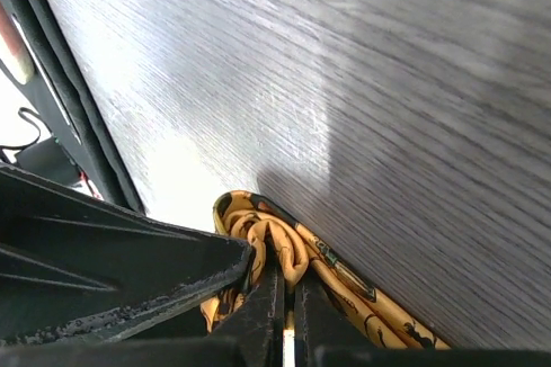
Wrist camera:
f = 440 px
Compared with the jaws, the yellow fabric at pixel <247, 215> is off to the left.
